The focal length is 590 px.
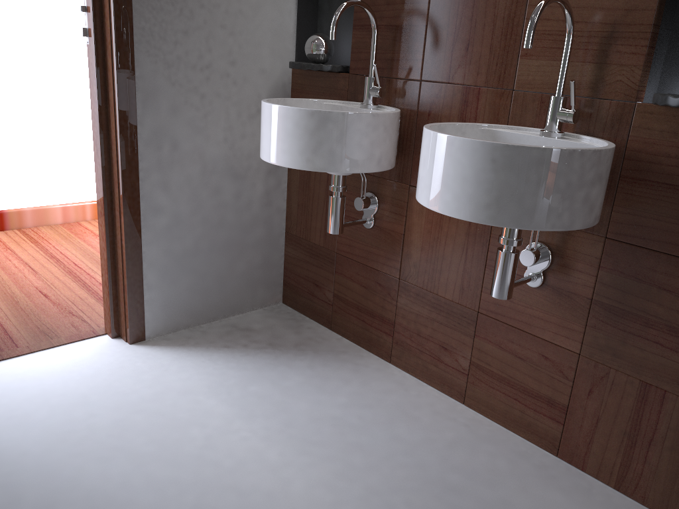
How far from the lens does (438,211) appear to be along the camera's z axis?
126cm

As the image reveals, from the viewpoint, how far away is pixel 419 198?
1.34m

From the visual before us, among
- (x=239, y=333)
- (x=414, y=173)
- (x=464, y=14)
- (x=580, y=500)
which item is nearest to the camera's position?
(x=580, y=500)

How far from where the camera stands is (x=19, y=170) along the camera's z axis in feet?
10.2

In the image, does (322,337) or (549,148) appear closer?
(549,148)

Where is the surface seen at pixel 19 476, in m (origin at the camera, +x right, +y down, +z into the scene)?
(-0.77, 0.53, 1.41)

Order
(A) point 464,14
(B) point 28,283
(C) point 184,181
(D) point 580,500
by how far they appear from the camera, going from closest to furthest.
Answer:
(D) point 580,500 → (A) point 464,14 → (C) point 184,181 → (B) point 28,283

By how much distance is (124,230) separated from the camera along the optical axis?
193cm

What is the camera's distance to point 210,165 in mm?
2074

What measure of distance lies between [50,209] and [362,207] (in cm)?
213

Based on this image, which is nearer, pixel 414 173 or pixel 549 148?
pixel 549 148

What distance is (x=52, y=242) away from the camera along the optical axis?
119 inches

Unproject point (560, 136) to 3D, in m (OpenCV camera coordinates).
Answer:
(0.53, -0.28, 1.40)

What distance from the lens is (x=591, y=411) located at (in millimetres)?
1521

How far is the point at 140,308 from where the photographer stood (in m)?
2.05

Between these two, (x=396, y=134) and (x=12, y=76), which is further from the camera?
(x=12, y=76)

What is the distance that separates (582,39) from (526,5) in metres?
0.18

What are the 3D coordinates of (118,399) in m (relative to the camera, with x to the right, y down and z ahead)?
(-0.65, 0.43, 1.74)

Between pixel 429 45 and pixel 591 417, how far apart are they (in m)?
1.12

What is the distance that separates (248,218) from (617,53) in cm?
138

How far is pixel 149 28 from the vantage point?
1799 millimetres

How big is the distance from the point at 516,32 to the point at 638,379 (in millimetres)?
914

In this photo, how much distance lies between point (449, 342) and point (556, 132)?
74cm
